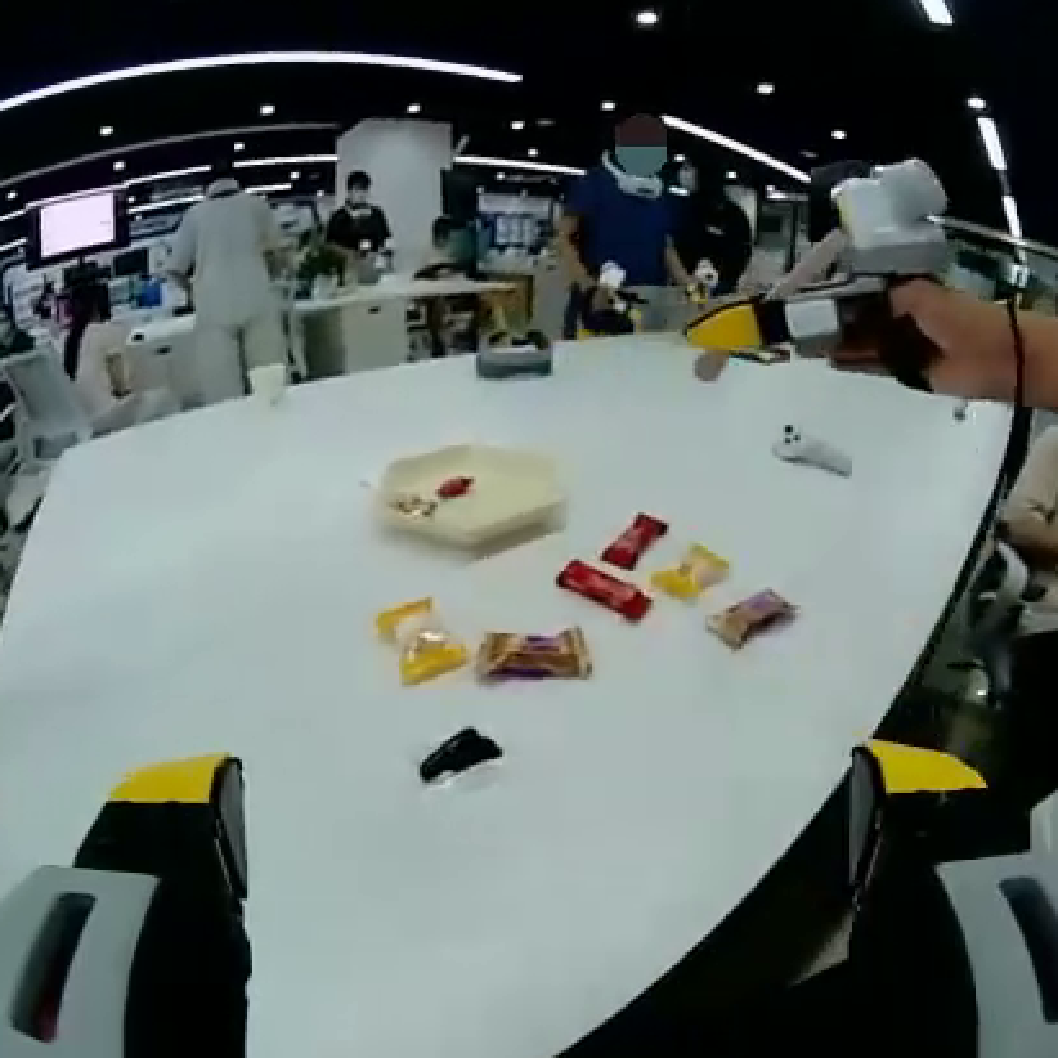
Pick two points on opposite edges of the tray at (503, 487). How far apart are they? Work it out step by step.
Real size ≈ 20.6 cm
Opposite edges: (379, 496), (562, 496)
Size in the image = 562 − 379 = 183 px
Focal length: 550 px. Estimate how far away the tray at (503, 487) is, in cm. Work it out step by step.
Depth = focal length × real size ÷ size in the image = 550 × 20.6 ÷ 183 = 61.9 cm
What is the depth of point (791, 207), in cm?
514.9
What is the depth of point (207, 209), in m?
1.77
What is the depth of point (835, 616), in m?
0.44
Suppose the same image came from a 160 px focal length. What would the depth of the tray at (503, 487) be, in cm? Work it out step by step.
Depth = focal length × real size ÷ size in the image = 160 × 20.6 ÷ 183 = 18.0 cm
